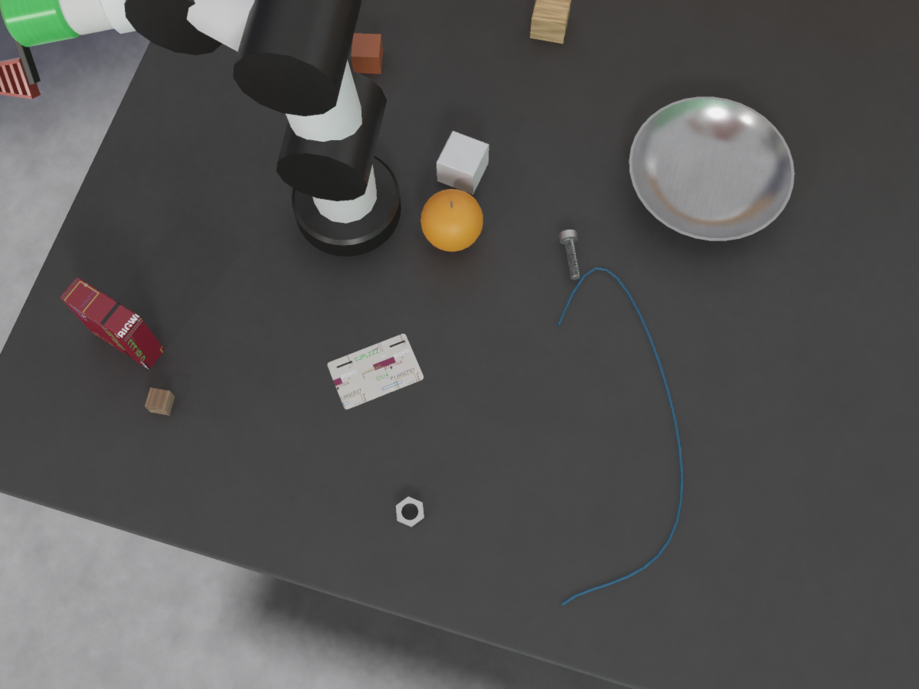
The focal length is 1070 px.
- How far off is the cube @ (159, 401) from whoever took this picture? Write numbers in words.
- one hundred six centimetres
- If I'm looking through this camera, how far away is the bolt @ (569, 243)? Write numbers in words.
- one hundred thirteen centimetres
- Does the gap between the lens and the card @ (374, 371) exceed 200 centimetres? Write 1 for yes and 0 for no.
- 0
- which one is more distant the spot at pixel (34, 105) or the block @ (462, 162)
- the spot at pixel (34, 105)
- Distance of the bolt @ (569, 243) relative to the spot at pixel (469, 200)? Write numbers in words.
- twelve centimetres
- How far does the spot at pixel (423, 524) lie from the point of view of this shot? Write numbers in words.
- one hundred four centimetres
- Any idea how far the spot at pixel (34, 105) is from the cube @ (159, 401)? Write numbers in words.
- one hundred twenty-two centimetres
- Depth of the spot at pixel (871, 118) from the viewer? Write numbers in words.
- one hundred nineteen centimetres
